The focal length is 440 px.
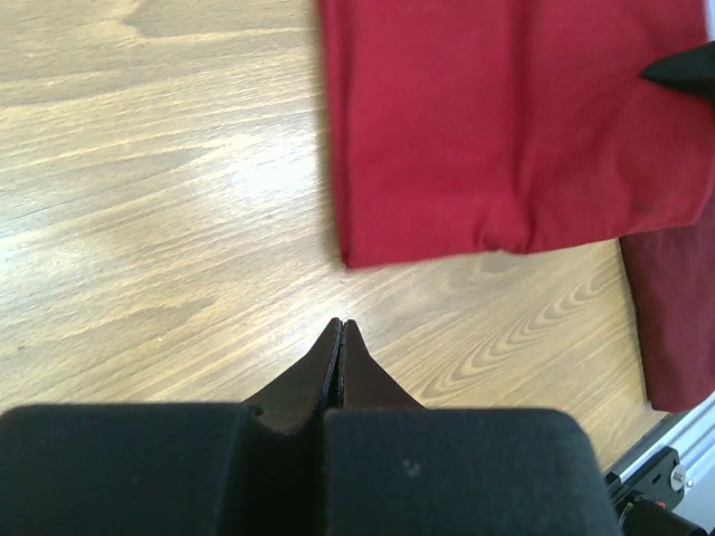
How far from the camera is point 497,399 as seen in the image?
1.186ft

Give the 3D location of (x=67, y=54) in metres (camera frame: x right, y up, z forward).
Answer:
(-0.143, 0.107, 0.212)

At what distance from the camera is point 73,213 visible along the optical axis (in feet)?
0.71

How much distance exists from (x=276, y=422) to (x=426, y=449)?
41mm

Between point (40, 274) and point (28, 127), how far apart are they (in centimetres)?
7.0

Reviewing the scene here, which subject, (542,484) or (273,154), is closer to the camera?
(542,484)

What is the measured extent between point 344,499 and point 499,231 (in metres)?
0.31

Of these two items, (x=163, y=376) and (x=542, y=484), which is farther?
(x=163, y=376)

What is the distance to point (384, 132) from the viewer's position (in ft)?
0.93

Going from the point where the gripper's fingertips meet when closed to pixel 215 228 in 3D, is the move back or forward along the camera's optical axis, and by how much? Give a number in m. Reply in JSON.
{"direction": "forward", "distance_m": 0.101}

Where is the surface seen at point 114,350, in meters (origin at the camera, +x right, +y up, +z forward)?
(-0.131, -0.041, 0.231)

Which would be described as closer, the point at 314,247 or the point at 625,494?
the point at 314,247

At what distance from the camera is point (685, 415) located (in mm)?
504

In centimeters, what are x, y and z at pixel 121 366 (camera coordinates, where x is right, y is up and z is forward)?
(-12.8, -5.0, 23.3)

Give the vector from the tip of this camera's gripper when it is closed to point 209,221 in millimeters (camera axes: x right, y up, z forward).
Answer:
(-79, 48, 99)

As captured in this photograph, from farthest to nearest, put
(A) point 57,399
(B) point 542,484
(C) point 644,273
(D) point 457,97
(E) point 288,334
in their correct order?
1. (C) point 644,273
2. (D) point 457,97
3. (E) point 288,334
4. (A) point 57,399
5. (B) point 542,484

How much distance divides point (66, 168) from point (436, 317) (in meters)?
0.25

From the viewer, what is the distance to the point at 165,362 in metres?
0.24

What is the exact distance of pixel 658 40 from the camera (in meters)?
0.28

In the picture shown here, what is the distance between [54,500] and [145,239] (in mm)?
228

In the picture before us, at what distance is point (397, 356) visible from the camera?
0.31 metres

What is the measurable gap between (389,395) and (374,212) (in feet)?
0.69

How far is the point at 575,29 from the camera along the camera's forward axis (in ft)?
0.96

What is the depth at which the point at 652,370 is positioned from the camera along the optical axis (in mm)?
440

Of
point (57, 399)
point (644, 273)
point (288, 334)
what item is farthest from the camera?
point (644, 273)

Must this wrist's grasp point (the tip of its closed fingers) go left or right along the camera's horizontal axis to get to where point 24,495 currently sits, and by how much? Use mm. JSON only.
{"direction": "left", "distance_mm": 16}

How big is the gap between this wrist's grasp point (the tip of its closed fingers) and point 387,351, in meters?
0.17
